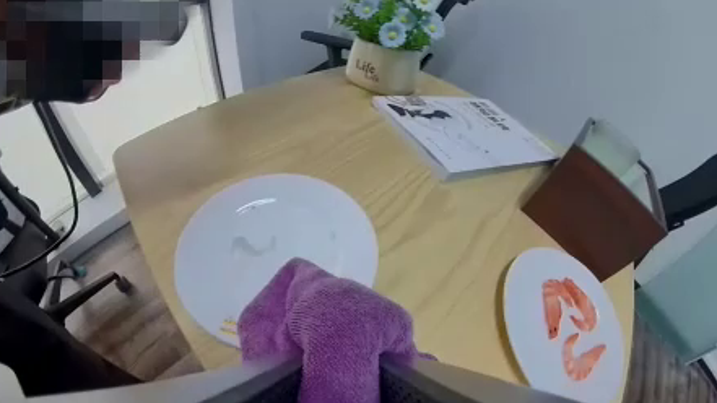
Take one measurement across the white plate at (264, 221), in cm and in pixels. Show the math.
Real size ~ 15.9 cm
Edge pixels: (177, 290), (361, 208)
Size in the image = sqrt((361 - 177)**2 + (290 - 208)**2) = 201 px
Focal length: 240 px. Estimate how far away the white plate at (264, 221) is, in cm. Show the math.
Distance from the camera = focal length * real size / size in the image = 240 * 15.9 / 201 = 19.0 cm
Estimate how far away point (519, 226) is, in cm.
23.5
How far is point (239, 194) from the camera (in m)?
0.208
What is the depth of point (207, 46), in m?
1.066
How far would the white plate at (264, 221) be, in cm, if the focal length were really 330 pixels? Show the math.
Distance from the camera = focal length * real size / size in the image = 330 * 15.9 / 201 = 26.1 cm
